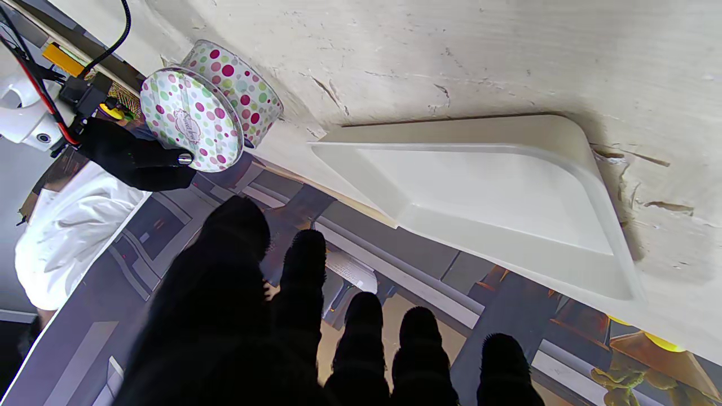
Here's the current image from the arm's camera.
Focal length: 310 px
Input: What's the depth of pixel <690, 343> in this frame in inches? Format: JSON
Output: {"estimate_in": 14.4}
Input: How far off is pixel <227, 179> from whoever took this picture in inches? Format: JSON
Output: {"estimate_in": 37.5}
Input: Given pixel <154, 174> and pixel <454, 98>, return the one closer to the camera. Format: JSON
Output: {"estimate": "pixel <454, 98>"}
